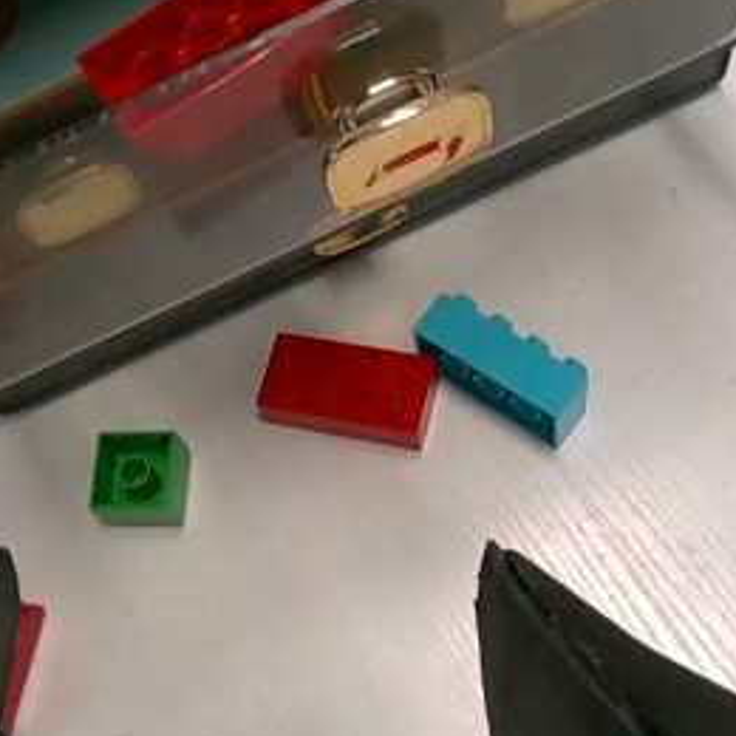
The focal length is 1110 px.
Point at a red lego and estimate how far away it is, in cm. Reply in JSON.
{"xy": [346, 389], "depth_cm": 42.2}
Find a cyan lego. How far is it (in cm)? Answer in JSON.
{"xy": [499, 366], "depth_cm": 39.9}
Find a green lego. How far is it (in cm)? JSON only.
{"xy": [134, 471], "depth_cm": 43.1}
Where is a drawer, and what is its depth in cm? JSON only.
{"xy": [318, 97], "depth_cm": 23.5}
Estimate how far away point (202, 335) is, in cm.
46.3
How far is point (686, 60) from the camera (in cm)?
27.3
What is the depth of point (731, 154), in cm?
44.3
